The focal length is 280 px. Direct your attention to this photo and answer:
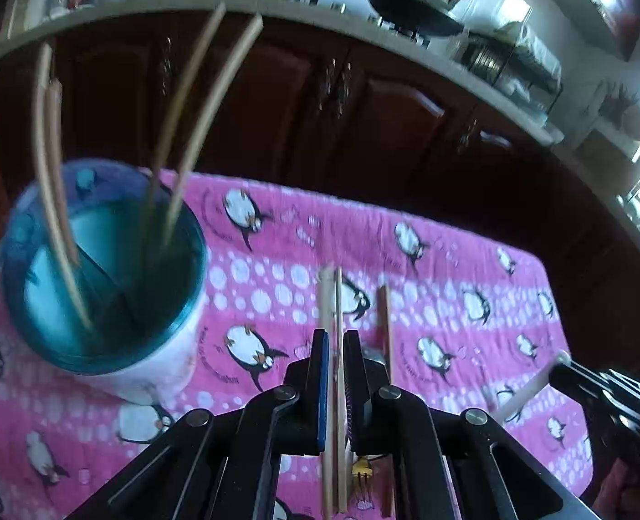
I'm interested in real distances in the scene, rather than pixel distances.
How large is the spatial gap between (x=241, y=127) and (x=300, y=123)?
15.3 centimetres

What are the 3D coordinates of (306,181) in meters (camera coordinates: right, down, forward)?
(-0.041, -0.229, 0.801)

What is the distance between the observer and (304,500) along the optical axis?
0.492 feet

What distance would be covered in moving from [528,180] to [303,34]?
0.89m

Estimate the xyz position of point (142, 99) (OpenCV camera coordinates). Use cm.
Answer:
(-45.4, -41.0, 52.0)

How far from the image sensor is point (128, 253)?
15.2cm

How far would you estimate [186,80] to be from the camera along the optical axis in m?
0.12

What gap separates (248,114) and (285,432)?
71.5 cm

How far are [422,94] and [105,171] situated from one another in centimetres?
73.6

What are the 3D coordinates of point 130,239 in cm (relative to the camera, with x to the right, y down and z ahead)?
(-12.3, -1.5, 15.3)

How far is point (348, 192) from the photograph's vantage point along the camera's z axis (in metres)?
0.84

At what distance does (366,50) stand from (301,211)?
1.690ft

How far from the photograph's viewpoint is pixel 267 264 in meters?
0.28

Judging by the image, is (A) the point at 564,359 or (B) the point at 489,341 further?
(B) the point at 489,341

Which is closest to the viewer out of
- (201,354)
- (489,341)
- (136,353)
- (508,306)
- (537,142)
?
(136,353)

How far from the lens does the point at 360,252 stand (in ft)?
1.02

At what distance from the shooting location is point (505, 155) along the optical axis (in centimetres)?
76.0

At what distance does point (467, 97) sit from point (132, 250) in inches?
32.86

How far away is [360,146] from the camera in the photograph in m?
0.73

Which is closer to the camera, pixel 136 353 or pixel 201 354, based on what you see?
pixel 136 353

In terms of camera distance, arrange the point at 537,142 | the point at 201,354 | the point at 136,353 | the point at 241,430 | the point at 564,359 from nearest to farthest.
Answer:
the point at 241,430 → the point at 136,353 → the point at 564,359 → the point at 201,354 → the point at 537,142

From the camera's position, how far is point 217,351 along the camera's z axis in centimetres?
21.5

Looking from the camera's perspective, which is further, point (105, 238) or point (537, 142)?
point (537, 142)
